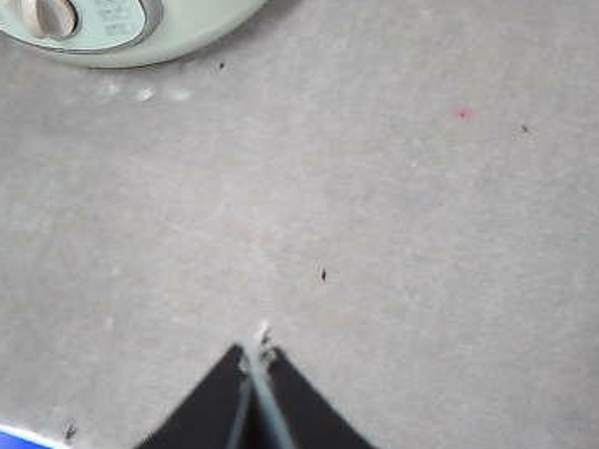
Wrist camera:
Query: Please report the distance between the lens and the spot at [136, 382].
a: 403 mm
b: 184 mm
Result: a
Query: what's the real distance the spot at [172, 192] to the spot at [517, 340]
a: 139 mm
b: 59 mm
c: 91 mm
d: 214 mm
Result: d
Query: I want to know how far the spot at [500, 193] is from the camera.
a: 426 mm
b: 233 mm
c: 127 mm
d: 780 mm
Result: a
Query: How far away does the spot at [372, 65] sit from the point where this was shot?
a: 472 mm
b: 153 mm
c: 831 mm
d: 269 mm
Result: a
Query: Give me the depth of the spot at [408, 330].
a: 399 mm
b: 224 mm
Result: a
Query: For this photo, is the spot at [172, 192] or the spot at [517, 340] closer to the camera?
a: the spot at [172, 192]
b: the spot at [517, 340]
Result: b
